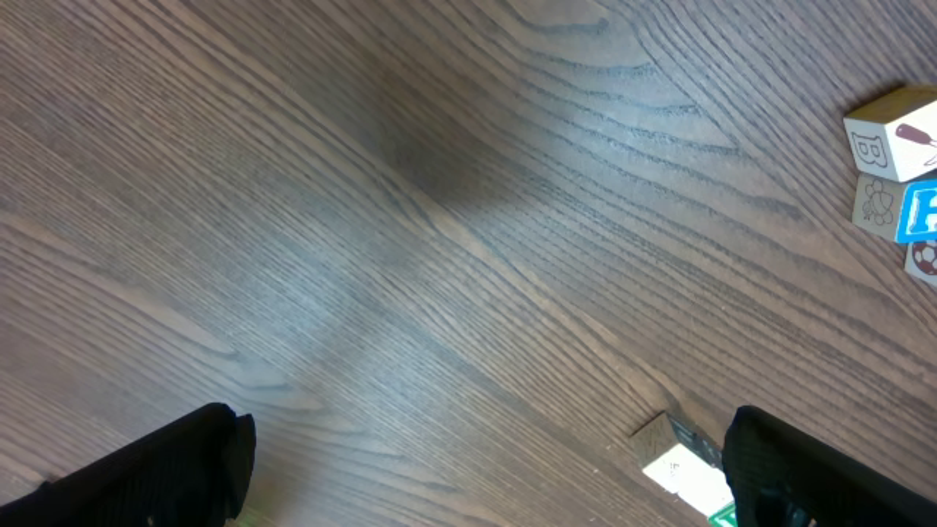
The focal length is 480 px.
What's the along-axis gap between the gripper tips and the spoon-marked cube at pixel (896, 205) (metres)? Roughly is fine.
0.14m.
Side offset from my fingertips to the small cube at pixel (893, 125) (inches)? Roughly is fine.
Right 7in.
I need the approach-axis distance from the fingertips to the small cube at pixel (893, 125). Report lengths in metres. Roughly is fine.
0.14m.
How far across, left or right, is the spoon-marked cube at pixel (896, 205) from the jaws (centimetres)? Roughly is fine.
Right 20cm.
